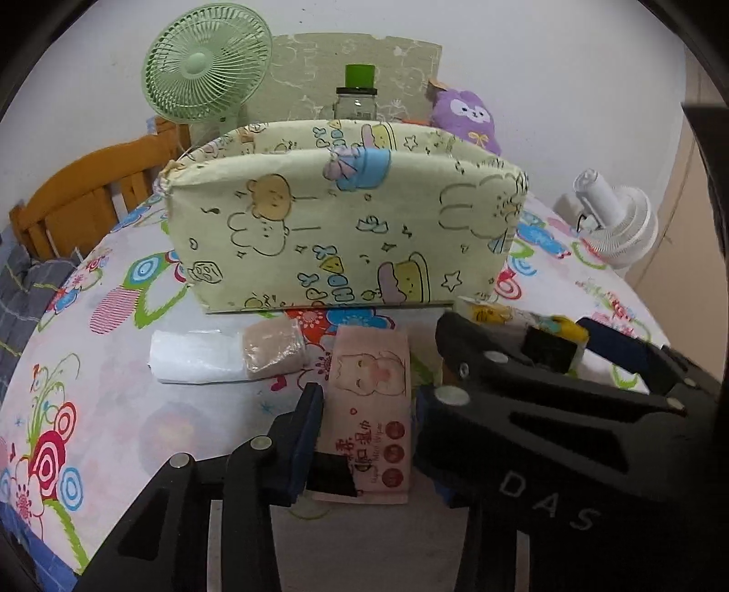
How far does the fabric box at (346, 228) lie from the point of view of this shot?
approximately 0.132 m
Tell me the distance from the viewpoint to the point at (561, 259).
approximately 0.259 m
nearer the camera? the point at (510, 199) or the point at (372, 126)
the point at (510, 199)
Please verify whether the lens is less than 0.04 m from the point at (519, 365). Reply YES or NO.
NO
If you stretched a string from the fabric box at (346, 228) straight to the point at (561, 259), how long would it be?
approximately 0.265 m
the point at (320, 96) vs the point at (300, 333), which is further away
the point at (320, 96)
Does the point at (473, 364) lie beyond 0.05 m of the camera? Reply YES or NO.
YES
